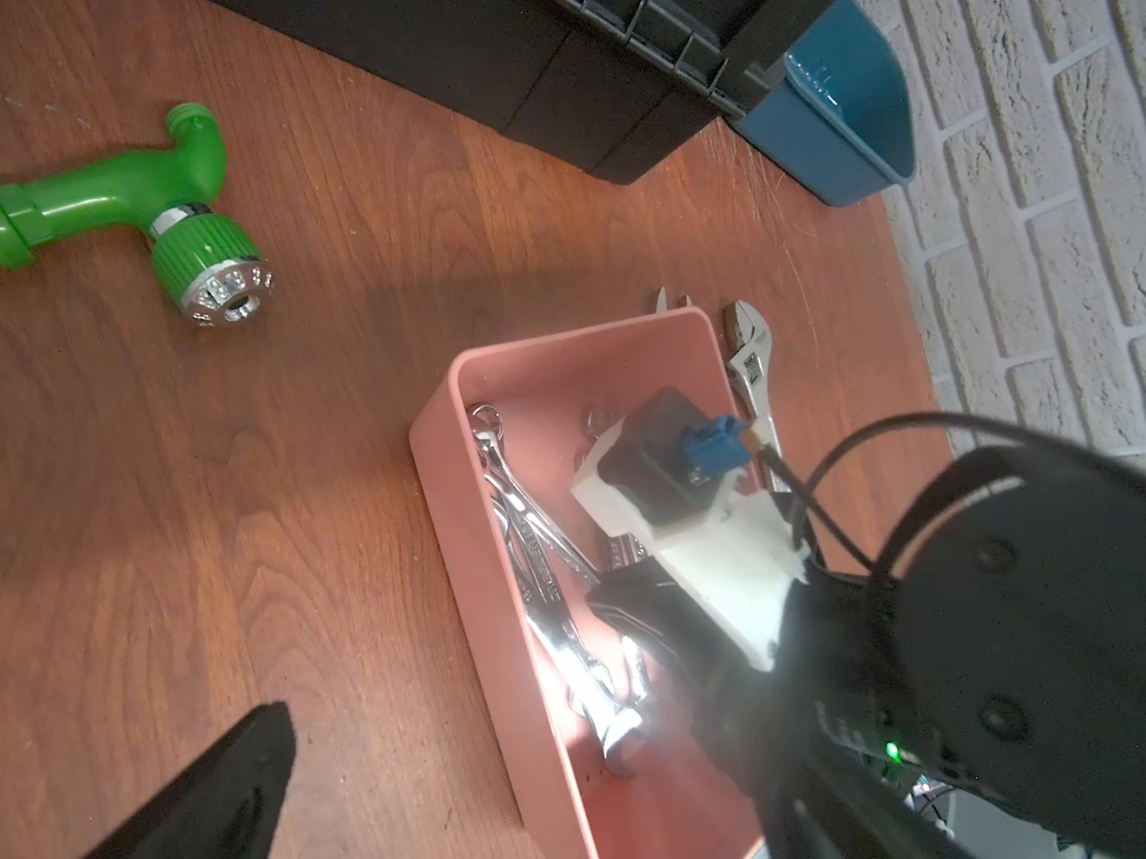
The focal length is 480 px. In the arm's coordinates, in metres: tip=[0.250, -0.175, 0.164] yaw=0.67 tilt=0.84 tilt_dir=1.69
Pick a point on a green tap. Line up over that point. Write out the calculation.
Green tap: pixel (153, 192)
Spot straight below the gripper: (361, 615)
Offset right in the image ≈ -0.094 m
Offset up in the image ≈ 0.156 m
Image right, in the arm's axes = (cos(yaw), sin(yaw)) = (cos(0.67), sin(0.67)) = (0.784, 0.621)
Image up, in the arm's axes = (-sin(yaw), cos(yaw)) = (-0.621, 0.784)
Move = offset right · image right + offset up · image up = -0.094 · (0.784, 0.621) + 0.156 · (-0.621, 0.784) = (-0.171, 0.064) m
Target = tip + move = (0.250, -0.175) + (-0.171, 0.064) = (0.079, -0.111) m
Distance to move = √((-0.171)² + 0.064²) = 0.183 m
Already lined up (within 0.02 m)? 0.183 ≥ 0.02, so no
